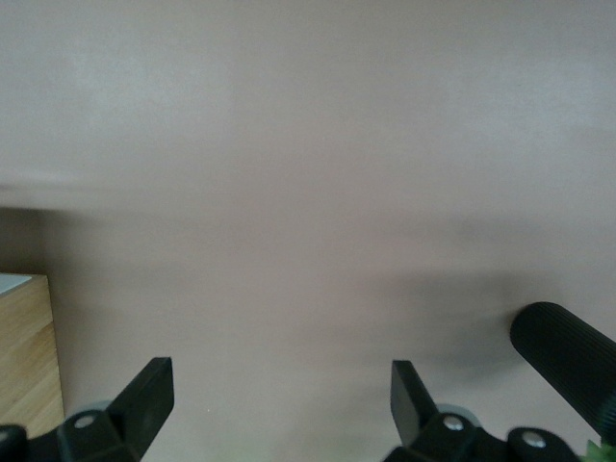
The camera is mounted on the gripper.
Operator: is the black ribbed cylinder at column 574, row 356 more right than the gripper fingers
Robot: yes
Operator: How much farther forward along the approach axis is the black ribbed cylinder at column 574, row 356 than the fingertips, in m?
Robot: around 0.267 meters
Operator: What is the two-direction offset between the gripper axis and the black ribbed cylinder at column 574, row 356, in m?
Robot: right: 0.332 meters and down: 0.122 meters
